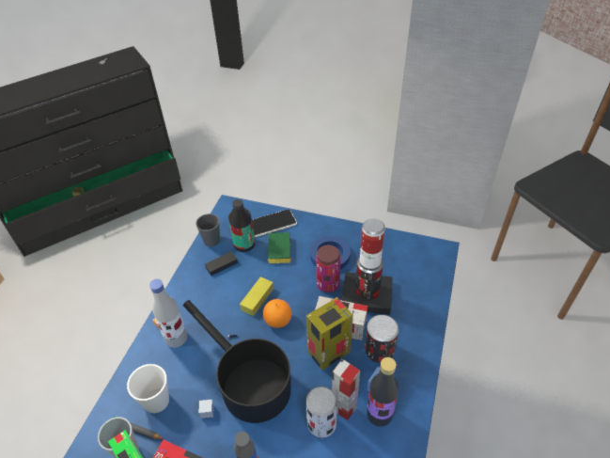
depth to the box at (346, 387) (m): 1.13
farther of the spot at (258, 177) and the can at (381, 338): spot at (258, 177)
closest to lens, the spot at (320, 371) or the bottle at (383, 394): bottle at (383, 394)
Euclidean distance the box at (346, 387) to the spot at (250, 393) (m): 0.27
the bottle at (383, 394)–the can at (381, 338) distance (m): 0.16
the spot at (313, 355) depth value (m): 1.32
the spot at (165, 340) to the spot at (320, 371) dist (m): 0.40
